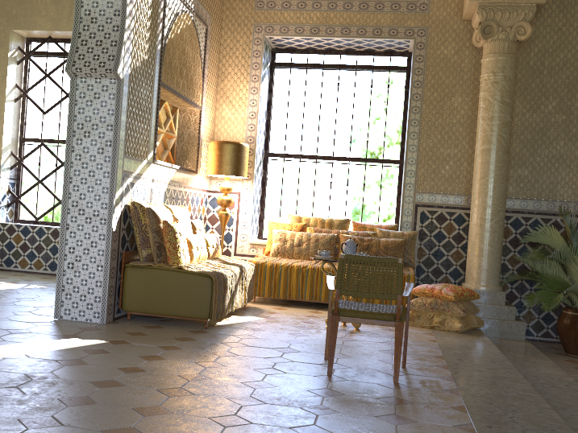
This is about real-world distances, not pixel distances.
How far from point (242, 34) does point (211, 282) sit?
6410 millimetres

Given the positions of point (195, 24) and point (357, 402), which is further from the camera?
point (195, 24)

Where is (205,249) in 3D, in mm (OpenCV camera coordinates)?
(-1245, 496, 10524)

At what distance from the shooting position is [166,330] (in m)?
8.84

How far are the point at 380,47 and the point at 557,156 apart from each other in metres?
3.90

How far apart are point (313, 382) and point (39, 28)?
1080cm

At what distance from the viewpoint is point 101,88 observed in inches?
351

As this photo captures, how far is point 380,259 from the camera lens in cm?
702

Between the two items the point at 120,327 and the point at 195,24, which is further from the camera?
the point at 195,24

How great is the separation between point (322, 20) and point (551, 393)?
830 centimetres

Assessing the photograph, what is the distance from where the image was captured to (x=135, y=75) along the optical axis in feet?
30.8

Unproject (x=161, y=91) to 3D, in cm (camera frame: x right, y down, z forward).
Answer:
(-196, -192, 1088)

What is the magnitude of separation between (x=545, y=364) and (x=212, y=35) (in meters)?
8.00

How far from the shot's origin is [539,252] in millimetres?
11487

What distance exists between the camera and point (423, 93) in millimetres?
13329

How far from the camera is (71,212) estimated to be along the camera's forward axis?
353 inches

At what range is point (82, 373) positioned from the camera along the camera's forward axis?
623 centimetres

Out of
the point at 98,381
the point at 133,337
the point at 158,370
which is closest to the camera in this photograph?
the point at 98,381

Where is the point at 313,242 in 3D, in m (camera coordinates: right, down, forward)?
(0.43, 0.47, 12.78)

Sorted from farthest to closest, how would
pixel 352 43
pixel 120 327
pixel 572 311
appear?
pixel 352 43
pixel 572 311
pixel 120 327

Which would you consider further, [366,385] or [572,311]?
[572,311]

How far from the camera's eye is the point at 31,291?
37.6 ft

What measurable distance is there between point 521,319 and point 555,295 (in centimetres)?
230
